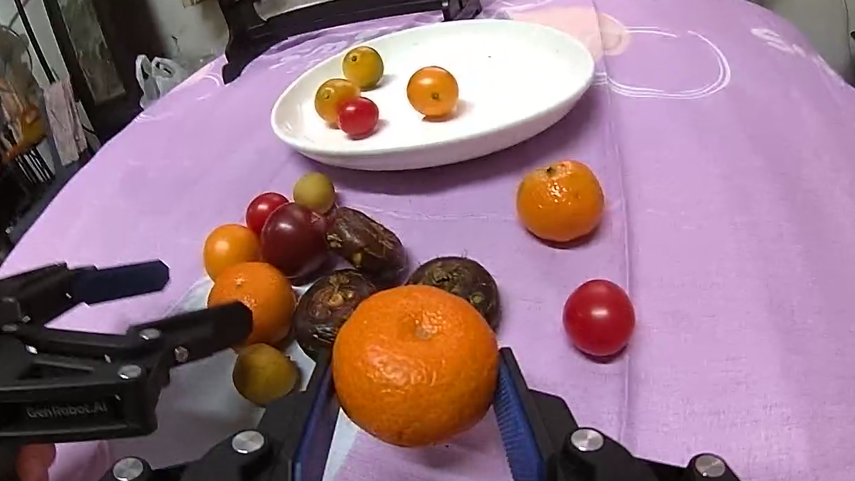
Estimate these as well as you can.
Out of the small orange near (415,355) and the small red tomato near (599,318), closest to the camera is the small orange.
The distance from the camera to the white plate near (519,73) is 334 mm.
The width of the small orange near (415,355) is 42 mm.
